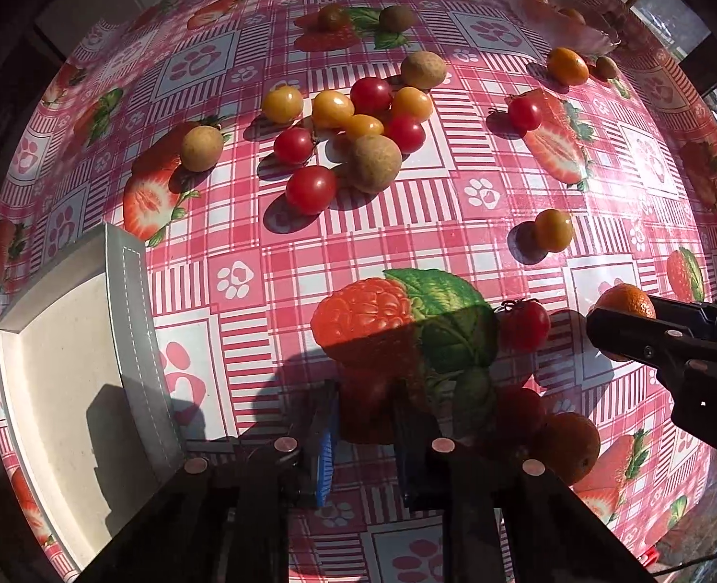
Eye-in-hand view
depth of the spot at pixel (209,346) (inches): 5.2
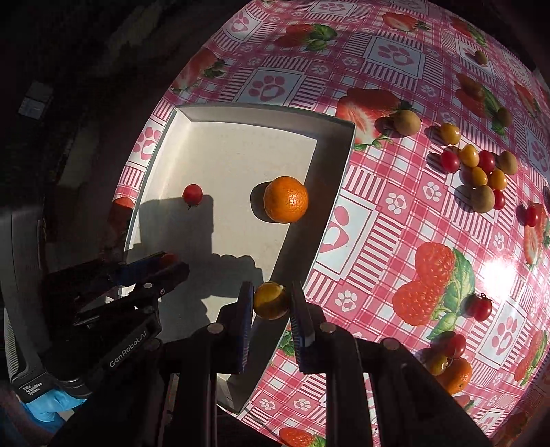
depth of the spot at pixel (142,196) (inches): 8.7
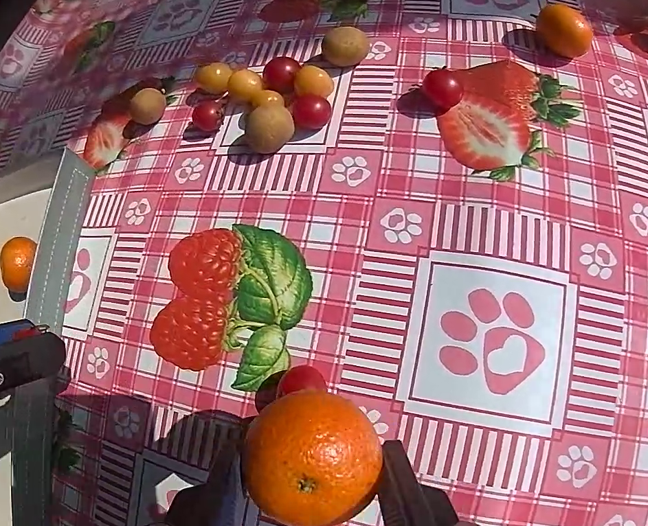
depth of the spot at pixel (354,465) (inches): 3.7
